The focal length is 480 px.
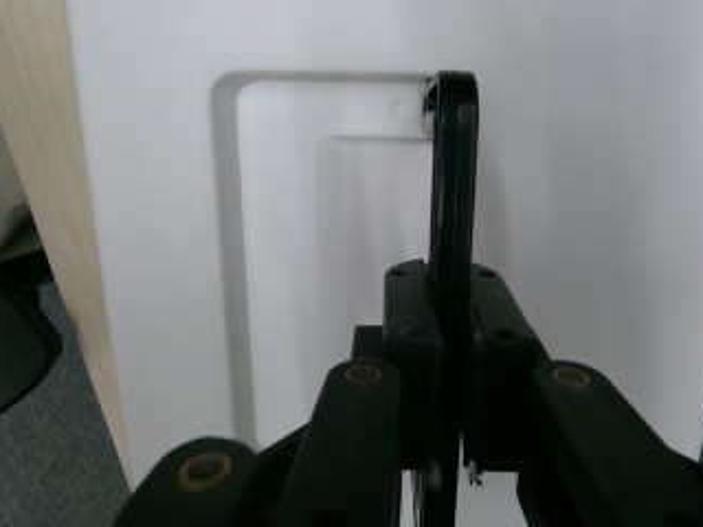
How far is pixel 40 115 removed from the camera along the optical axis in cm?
28.6

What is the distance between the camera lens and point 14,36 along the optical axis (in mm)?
277

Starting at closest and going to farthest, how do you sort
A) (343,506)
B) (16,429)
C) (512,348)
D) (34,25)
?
(343,506), (512,348), (34,25), (16,429)

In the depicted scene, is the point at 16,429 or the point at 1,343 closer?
the point at 1,343

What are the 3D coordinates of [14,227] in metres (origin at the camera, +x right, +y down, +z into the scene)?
(-0.266, -0.029, 0.400)

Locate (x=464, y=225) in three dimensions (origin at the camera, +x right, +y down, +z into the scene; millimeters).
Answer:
(20, -7, 82)

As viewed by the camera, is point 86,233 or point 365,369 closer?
point 365,369

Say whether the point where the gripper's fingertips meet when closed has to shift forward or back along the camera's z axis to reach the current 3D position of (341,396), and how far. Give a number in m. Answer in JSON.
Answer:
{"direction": "back", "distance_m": 0.044}

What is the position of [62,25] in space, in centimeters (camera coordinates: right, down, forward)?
(-16.0, -13.3, 27.8)

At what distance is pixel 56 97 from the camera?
28.5 cm

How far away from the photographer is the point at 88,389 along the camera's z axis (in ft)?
3.283

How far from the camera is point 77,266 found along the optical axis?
304 mm

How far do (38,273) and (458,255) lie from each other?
0.486 meters

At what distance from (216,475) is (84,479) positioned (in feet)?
3.947

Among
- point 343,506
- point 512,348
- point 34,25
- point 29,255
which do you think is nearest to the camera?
point 343,506

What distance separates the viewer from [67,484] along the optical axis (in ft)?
3.420

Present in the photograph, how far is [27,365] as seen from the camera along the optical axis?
0.284 metres

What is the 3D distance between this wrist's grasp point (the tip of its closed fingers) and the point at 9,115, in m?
0.288

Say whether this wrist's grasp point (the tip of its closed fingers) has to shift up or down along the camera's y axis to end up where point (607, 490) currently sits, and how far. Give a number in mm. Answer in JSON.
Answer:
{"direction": "down", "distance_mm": 18}

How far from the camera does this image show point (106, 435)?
1.022 metres

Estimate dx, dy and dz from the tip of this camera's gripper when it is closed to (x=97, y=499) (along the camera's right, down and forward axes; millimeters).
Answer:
(-552, 494, 941)

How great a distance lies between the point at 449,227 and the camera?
3.23 inches

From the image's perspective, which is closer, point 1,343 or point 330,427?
point 330,427

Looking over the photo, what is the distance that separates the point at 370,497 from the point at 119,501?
121.9cm

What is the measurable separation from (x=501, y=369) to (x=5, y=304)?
29.9 cm

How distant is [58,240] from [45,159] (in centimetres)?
4.8

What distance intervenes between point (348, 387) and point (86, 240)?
11.18 inches
